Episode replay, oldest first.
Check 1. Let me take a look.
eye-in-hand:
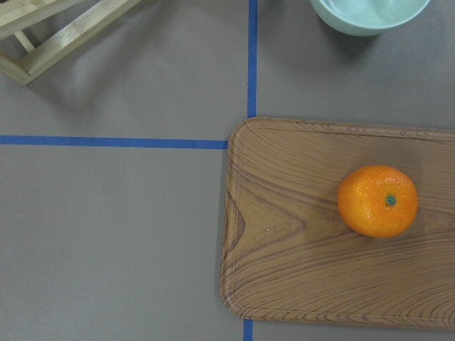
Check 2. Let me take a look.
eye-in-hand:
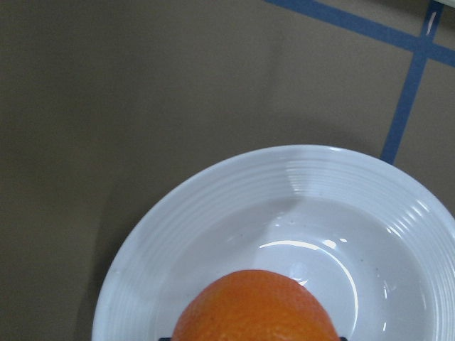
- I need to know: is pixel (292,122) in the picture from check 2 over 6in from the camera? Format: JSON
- {"value": true}
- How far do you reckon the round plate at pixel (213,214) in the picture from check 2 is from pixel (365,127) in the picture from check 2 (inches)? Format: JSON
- {"value_in": 4.5}
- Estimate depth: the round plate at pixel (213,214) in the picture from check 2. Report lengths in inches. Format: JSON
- {"value_in": 6.9}
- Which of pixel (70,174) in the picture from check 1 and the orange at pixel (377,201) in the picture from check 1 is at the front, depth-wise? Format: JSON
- {"value": "orange at pixel (377,201) in the picture from check 1"}
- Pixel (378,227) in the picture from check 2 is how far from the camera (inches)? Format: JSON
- {"value_in": 7.3}
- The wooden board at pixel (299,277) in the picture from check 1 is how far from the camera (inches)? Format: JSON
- {"value_in": 13.8}
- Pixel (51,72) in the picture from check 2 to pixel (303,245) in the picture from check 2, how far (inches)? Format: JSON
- {"value_in": 7.2}
